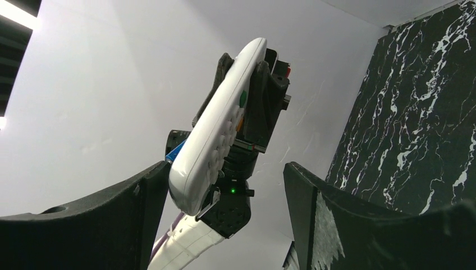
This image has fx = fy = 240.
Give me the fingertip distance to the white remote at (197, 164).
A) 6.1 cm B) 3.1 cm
B
